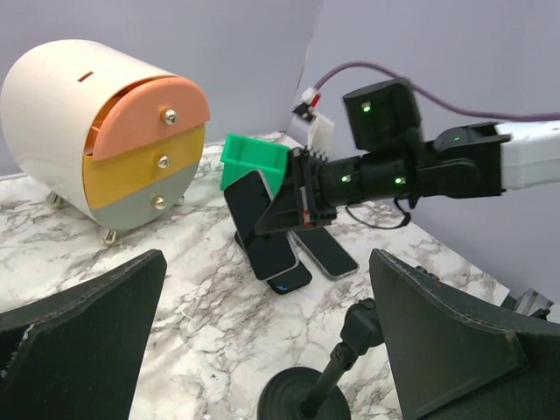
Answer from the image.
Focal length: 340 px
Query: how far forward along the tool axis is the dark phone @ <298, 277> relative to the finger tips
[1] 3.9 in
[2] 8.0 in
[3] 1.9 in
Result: [2] 8.0 in
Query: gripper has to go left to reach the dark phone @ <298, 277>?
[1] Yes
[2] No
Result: [2] No
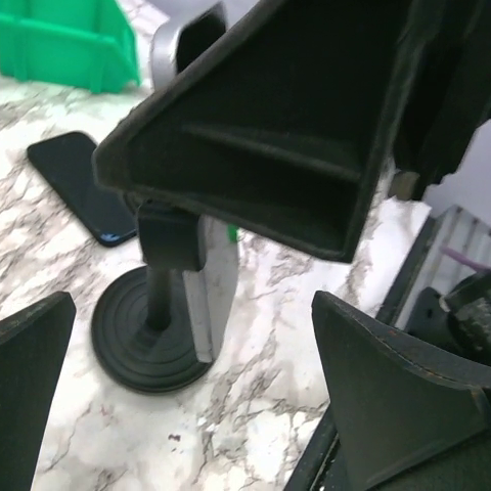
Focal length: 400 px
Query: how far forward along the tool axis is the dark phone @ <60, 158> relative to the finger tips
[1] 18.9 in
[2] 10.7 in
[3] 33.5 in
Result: [2] 10.7 in
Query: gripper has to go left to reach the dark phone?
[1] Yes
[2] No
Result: [1] Yes
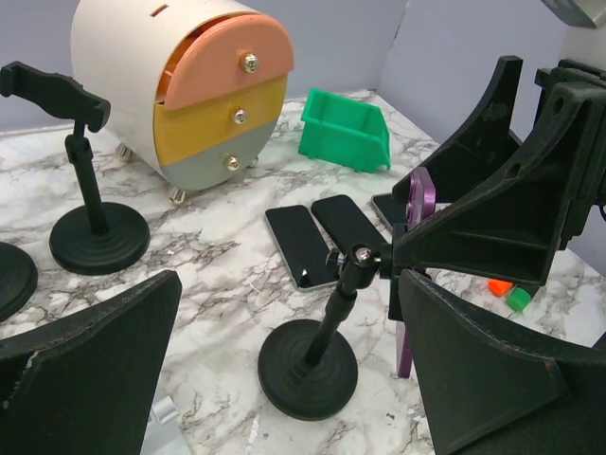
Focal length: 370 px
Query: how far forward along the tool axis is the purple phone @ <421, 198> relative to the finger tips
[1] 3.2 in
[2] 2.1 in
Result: [1] 3.2 in
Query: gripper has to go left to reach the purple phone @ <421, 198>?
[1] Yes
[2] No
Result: [2] No
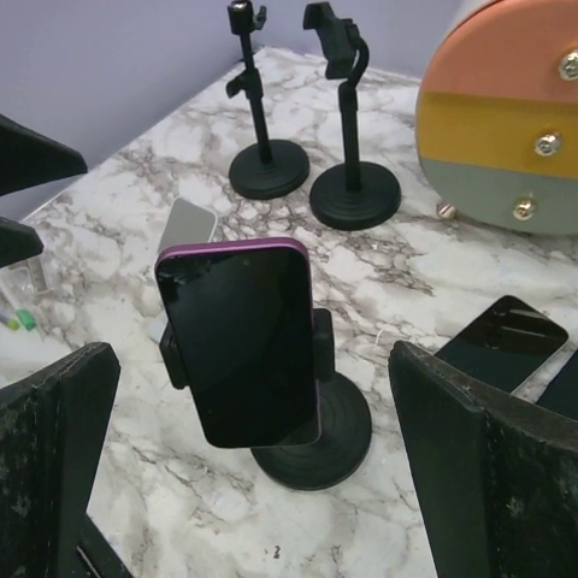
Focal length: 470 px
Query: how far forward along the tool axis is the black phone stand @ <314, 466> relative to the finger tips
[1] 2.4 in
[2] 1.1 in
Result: [1] 2.4 in
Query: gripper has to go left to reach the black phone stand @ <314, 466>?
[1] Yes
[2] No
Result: [2] No
